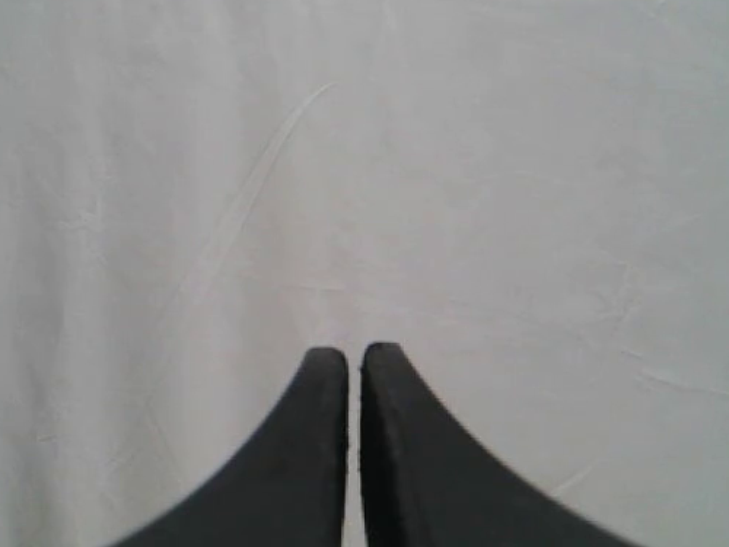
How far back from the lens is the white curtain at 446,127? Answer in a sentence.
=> From where the picture was taken, the white curtain at 446,127 is about 750 mm away.
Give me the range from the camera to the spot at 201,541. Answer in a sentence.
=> Seen from the camera, the spot at 201,541 lies at a depth of 62 mm.
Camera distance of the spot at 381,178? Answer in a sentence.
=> Seen from the camera, the spot at 381,178 lies at a depth of 762 mm.
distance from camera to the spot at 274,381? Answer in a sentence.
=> The camera is separated from the spot at 274,381 by 782 mm.
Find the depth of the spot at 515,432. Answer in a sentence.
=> The distance from the camera to the spot at 515,432 is 733 mm.
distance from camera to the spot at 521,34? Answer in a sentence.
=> The distance from the camera to the spot at 521,34 is 739 mm.
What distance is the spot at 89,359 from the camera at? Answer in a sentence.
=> Along the camera's viewing axis, the spot at 89,359 is 822 mm out.
